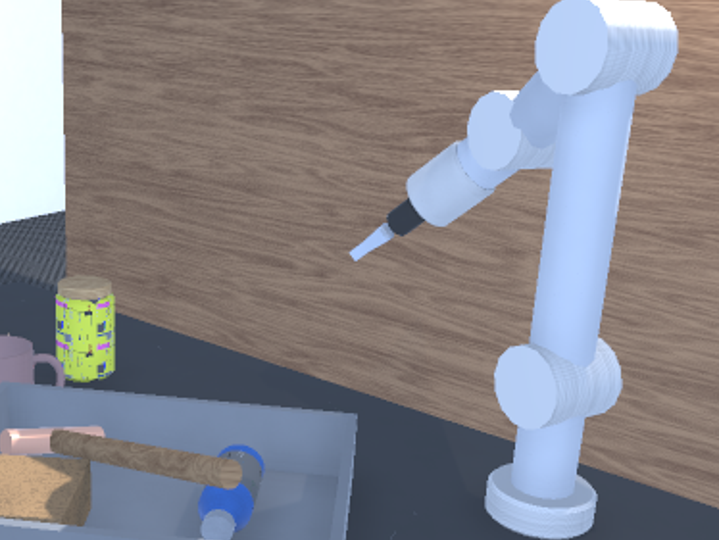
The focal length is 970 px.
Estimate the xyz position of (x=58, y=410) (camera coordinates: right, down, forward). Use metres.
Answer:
(-0.335, 0.157, 1.055)

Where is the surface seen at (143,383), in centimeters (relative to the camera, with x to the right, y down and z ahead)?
(-29.1, 15.3, 128.4)

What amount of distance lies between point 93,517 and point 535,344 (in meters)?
0.466

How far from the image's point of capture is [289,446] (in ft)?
3.455

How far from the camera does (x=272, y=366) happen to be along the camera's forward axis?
4.547 ft

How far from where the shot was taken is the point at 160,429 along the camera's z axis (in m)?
1.055

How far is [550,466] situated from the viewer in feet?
3.191

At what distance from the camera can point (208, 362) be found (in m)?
1.381

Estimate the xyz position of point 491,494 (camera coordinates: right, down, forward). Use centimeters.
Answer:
(13.5, 23.2, 100.0)

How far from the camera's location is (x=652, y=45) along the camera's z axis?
0.877 m

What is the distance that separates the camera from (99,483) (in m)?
0.997

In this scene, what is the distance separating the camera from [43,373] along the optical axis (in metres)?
1.289

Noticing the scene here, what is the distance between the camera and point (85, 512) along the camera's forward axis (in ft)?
3.008

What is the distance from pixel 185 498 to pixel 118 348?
0.475 meters
